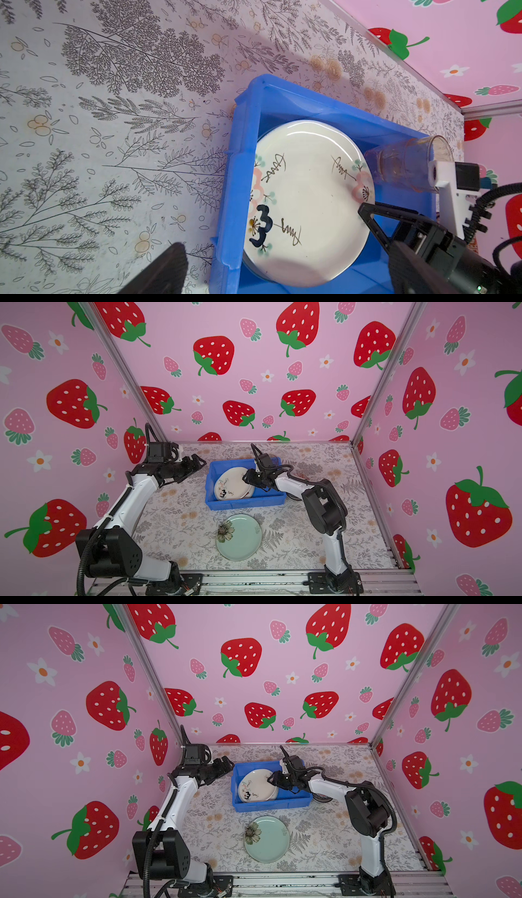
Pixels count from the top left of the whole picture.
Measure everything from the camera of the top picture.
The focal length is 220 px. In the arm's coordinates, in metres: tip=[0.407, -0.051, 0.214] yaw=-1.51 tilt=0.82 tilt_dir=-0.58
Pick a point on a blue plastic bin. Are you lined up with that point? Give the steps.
Blue plastic bin: at (237, 195)
Spot straight below the gripper: (196, 201)
Offset right in the picture ~ 0.016 m
Offset up in the picture ~ 0.014 m
Picture right, in the arm's axes = (cos(yaw), sin(yaw)) = (cos(-1.51), sin(-1.51)) = (0.061, -0.998)
Picture up, in the arm's axes = (-sin(yaw), cos(yaw)) = (0.998, 0.061)
Move = offset right * picture right + offset up * picture up = 0.016 * (0.061, -0.998) + 0.014 * (0.998, 0.061) = (0.015, -0.015) m
Target = tip + move = (0.407, -0.051) + (0.015, -0.015) = (0.422, -0.066) m
Distance to move = sqrt(0.015**2 + (-0.015)**2) = 0.021 m
Lined up (within 0.02 m)? 0.021 >= 0.02, so no
